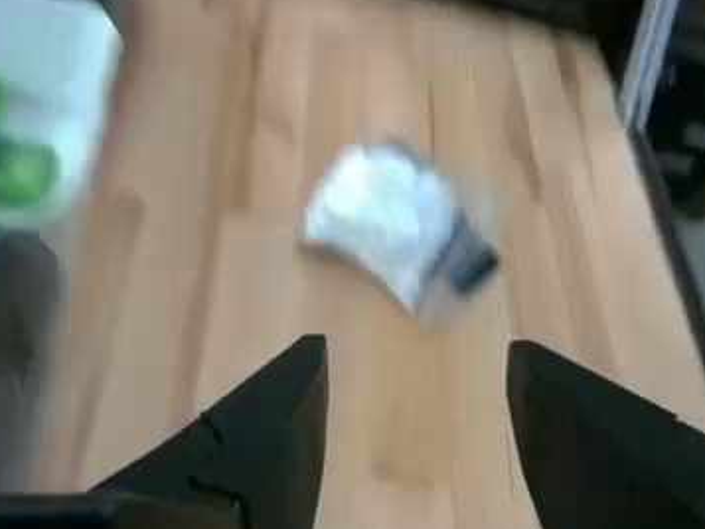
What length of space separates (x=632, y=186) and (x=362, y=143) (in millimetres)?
223

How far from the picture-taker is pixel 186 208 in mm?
366

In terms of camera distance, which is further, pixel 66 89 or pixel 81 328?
pixel 66 89

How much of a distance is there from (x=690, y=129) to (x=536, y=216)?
1.120 feet

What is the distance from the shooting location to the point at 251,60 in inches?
17.61

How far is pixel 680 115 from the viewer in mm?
658

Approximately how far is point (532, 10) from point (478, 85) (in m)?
0.128

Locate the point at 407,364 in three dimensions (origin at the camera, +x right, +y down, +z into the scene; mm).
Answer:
(31, 55, 353)

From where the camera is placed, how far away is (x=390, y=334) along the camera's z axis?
360mm

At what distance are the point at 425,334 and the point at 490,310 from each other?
0.049 meters

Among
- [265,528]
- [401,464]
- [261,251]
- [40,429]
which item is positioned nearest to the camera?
[265,528]

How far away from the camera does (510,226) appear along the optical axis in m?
0.434

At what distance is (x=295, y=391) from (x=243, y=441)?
0.049 feet

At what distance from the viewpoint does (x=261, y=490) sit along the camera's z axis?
0.064 metres

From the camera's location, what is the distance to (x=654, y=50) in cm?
53.8

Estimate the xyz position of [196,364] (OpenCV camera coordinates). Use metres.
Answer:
(-0.077, 0.049, 0.319)

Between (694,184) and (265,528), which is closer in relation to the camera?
(265,528)

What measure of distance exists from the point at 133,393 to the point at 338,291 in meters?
0.123

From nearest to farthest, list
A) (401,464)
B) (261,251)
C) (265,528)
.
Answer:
(265,528), (401,464), (261,251)

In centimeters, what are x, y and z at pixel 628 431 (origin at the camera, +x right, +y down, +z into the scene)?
(3.1, 1.9, 7.2)

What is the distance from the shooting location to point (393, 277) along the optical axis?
36.5 centimetres

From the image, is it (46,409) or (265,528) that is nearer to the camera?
(265,528)

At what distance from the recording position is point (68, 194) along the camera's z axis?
0.260m
